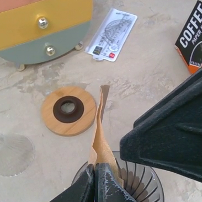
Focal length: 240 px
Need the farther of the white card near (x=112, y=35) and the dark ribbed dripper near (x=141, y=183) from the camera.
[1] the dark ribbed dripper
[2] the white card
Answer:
2
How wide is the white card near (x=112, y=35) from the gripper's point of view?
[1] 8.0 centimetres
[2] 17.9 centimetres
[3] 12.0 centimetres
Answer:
1
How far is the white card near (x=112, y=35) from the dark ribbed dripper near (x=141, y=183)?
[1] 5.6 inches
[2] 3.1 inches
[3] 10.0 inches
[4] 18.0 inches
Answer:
4
